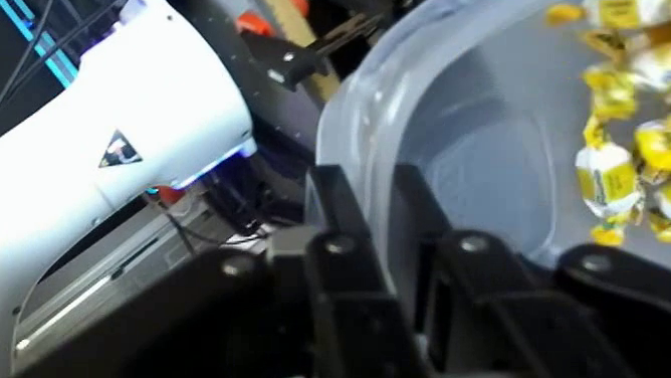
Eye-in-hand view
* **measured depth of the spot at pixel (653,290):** 122 mm
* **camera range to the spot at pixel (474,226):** 221 mm
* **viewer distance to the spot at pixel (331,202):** 152 mm
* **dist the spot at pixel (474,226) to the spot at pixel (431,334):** 85 mm
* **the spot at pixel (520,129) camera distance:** 217 mm
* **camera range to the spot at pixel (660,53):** 190 mm
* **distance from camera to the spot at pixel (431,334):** 141 mm
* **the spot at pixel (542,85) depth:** 210 mm
